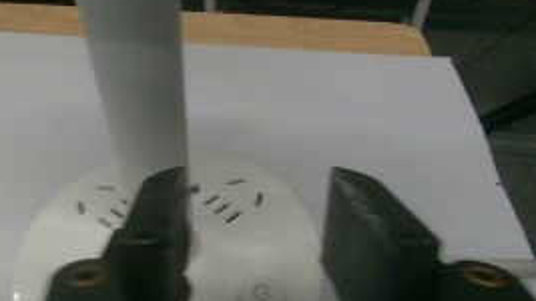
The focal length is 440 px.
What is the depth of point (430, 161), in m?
0.240
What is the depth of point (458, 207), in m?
0.217
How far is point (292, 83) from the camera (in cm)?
29.6
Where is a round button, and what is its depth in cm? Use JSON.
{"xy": [263, 289], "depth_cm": 15.1}
